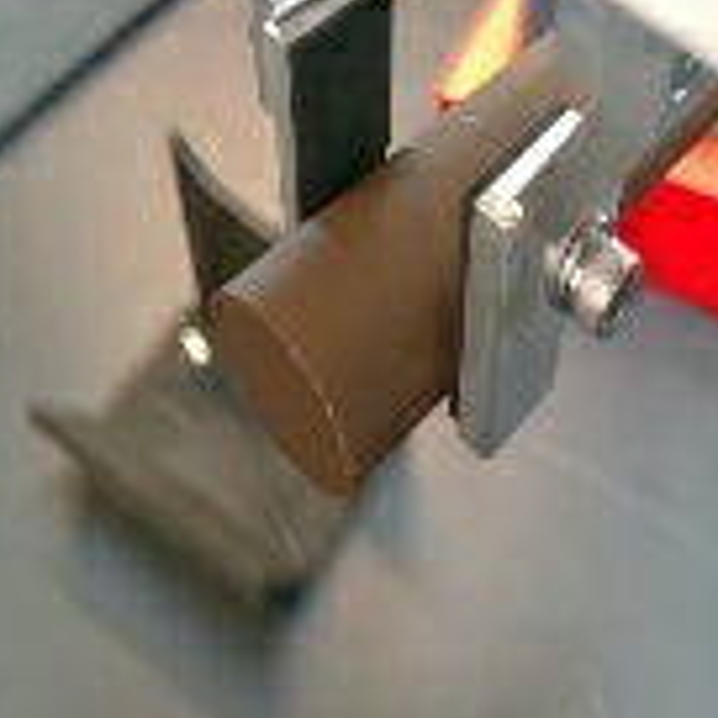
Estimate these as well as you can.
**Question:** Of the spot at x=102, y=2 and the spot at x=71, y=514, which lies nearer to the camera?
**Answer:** the spot at x=71, y=514

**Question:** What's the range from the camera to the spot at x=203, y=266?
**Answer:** 39.7 cm

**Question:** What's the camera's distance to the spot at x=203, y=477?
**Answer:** 35.5 cm

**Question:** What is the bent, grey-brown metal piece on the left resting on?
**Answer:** It is resting on the grey surface.

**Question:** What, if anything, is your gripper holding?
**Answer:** I am holding a brown cylinder between two metal jaws.

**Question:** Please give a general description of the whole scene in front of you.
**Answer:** A brown cylinder is held between metal jaws above a grey surface. A bent, grey-brown metal piece with a raised pointed part sits below and beside it. Bright red and orange areas show at the upper right, and the lower part of the view is blurry.

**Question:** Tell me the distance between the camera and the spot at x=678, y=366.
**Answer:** 38.7 cm

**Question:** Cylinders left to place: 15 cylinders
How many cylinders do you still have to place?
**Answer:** 15 cylinders

